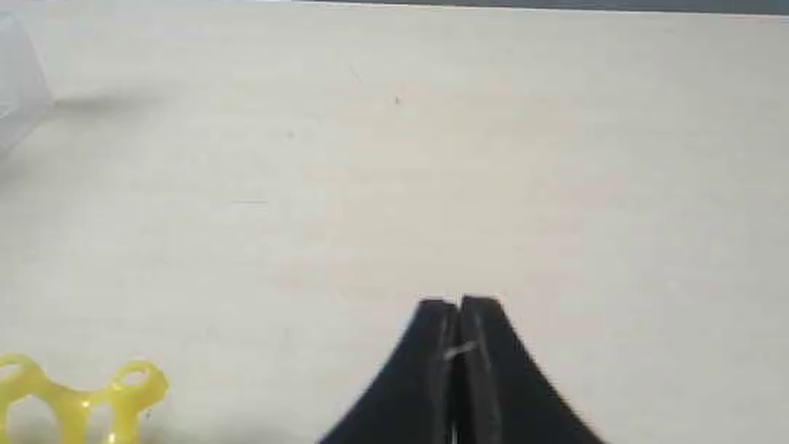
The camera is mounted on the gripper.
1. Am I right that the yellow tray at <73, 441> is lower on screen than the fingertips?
Yes.
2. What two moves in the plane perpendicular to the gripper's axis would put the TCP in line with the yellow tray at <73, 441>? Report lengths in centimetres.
I'd say 15 centimeters left and 13 centimeters down.
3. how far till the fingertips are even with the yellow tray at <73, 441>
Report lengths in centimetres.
Around 13 centimeters to go.
